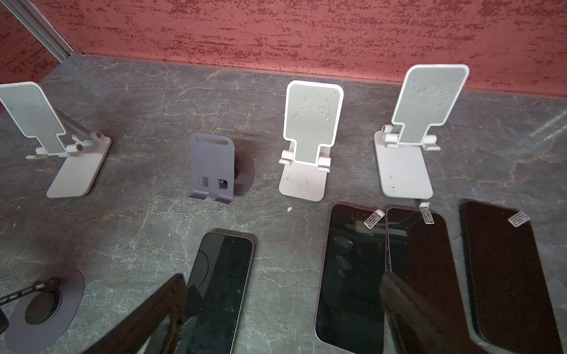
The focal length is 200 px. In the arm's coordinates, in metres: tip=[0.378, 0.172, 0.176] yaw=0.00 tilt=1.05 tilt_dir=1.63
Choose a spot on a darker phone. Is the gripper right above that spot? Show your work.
Darker phone: at (349, 319)
Spot straight below the gripper: (294, 302)
Error right in the image ≈ 0.059 m
Error up in the image ≈ -0.013 m
Image right, in the arm's axes = (cos(yaw), sin(yaw)) = (cos(0.00), sin(0.00)) = (1.000, 0.000)
Image up, in the arm's axes = (-sin(yaw), cos(yaw)) = (0.000, 1.000)
Move = error right · image right + error up · image up = 0.059 · (1.000, 0.000) + (-0.013) · (0.000, 1.000) = (0.059, -0.013) m
Target = tip + move = (0.378, 0.172) + (0.059, -0.013) = (0.437, 0.159) m
Length of the move = √(0.059² + (-0.013)²) = 0.060 m
Lined up (within 0.02 m)? 0.060 ≥ 0.02, so no
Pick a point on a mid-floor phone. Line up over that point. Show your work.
Mid-floor phone: at (217, 282)
Spot straight below the gripper: (294, 302)
Error right in the image ≈ -0.090 m
Error up in the image ≈ 0.019 m
Image right, in the arm's axes = (cos(yaw), sin(yaw)) = (cos(0.00), sin(0.00)) = (1.000, 0.000)
Image up, in the arm's axes = (-sin(yaw), cos(yaw)) = (0.000, 1.000)
Move = error right · image right + error up · image up = -0.090 · (1.000, 0.000) + 0.019 · (0.000, 1.000) = (-0.090, 0.019) m
Target = tip + move = (0.378, 0.172) + (-0.090, 0.019) = (0.288, 0.191) m
Length of the move = √((-0.090)² + 0.019²) = 0.092 m
Lined up to begin with (within 0.02 m)? 0.092 ≥ 0.02, so no
